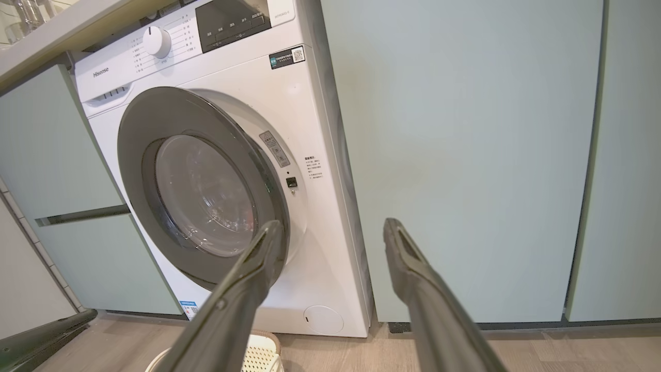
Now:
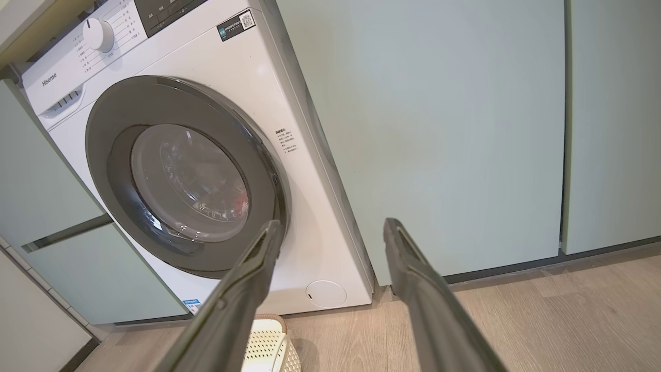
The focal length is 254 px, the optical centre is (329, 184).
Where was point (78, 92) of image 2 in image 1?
[125, 88]
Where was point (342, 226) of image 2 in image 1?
[351, 256]
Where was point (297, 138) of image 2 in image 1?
[324, 166]
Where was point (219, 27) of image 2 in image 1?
[271, 56]
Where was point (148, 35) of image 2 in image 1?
[204, 51]
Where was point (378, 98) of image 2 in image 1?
[408, 143]
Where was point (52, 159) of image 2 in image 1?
[86, 145]
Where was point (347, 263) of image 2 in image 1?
[350, 293]
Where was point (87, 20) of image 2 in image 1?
[148, 27]
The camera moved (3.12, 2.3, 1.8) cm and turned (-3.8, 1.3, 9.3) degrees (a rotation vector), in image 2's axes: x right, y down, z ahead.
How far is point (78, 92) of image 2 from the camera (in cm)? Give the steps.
In image 1: (125, 88)
Lens distortion: too large to triangulate
Estimated depth ≈ 50.5 cm
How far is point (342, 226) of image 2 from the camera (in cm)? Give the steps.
In image 1: (351, 256)
Lens distortion: small
Corrected for the turn = (351, 256) rotated by (3.8, -1.3, -9.3) degrees = (355, 234)
Parallax in x = 355 - 342 = 13 px
Pixels from centre = 355 - 329 = 26 px
Depth = (focal length × move right - pixels from centre × move ahead) / parallax = (254 × 3.12 - 26 × 1.8) / 13 = (792.48 - 46.8) / 13 = 745.68 / 13 = 57.4 cm
